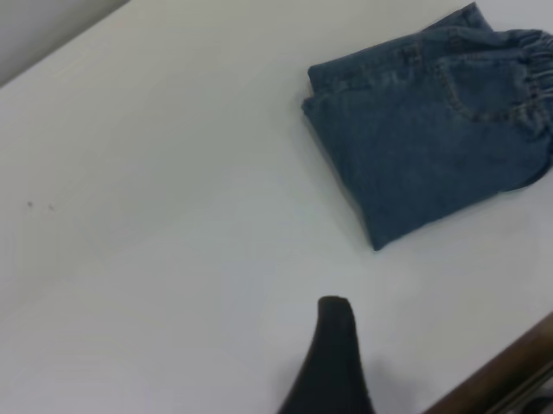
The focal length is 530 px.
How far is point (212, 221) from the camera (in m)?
0.550
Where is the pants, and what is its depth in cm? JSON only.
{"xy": [423, 130], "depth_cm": 52.6}
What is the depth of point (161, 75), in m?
0.593
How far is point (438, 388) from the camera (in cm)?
49.9
